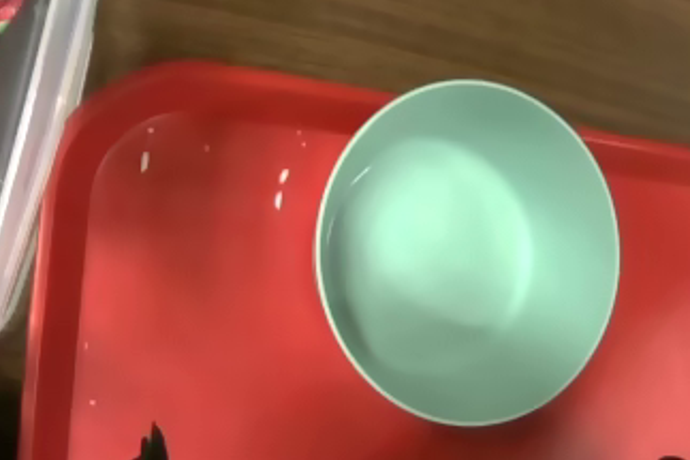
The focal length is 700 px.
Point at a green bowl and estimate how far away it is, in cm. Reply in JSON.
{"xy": [468, 225], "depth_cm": 29.3}
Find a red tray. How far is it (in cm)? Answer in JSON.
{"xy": [184, 343], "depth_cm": 24.7}
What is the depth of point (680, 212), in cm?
34.0
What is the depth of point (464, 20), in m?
0.300
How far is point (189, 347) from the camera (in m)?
0.247
